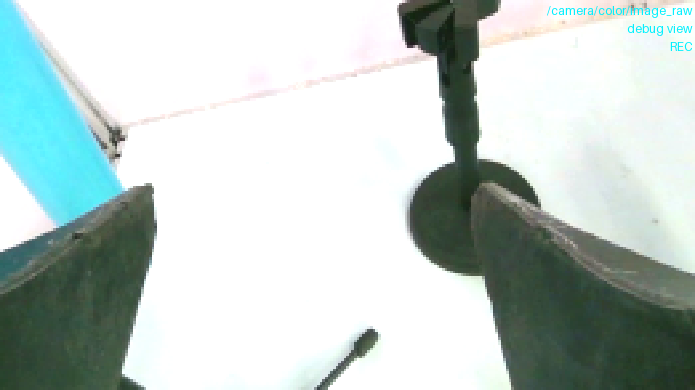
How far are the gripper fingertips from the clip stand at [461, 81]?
8.5 inches.

